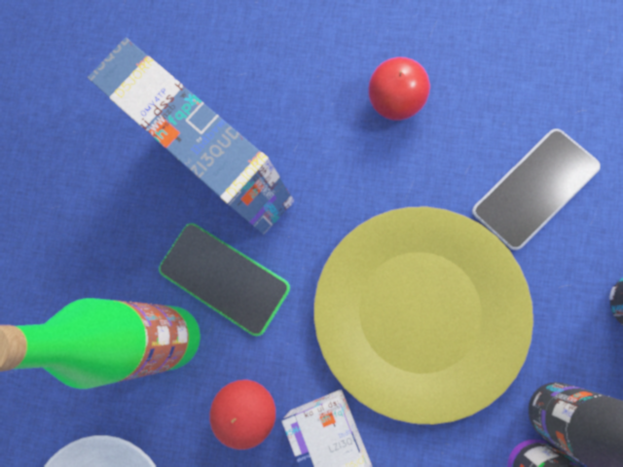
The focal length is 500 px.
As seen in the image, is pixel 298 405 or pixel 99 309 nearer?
pixel 99 309

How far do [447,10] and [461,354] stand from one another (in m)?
0.433

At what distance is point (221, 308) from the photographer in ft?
1.993

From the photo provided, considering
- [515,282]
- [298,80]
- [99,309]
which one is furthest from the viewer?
[298,80]

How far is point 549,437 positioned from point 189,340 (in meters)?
0.392

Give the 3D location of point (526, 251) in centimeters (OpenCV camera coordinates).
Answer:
(25.0, 2.1, 58.7)

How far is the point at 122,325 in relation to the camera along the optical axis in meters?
0.431

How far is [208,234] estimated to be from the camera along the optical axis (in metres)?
0.626

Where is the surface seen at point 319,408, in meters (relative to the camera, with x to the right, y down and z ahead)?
(0.009, 0.180, 0.520)

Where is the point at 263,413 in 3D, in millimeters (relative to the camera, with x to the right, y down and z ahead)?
(-51, 191, 534)

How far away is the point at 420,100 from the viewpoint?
58.3 centimetres

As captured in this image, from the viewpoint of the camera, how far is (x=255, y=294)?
0.606 m

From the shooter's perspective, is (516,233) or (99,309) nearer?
(99,309)

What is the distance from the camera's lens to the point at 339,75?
0.653 metres

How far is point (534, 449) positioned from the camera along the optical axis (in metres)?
0.517

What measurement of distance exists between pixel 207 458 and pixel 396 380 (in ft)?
0.778

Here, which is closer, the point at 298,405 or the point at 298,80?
the point at 298,405

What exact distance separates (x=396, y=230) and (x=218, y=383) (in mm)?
279

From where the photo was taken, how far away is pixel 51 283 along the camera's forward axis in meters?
0.647

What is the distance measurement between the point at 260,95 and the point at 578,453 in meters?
0.525

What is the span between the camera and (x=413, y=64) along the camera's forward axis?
22.80 inches

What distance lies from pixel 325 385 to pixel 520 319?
9.11 inches

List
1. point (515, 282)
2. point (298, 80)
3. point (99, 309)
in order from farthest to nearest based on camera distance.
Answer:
point (298, 80)
point (515, 282)
point (99, 309)
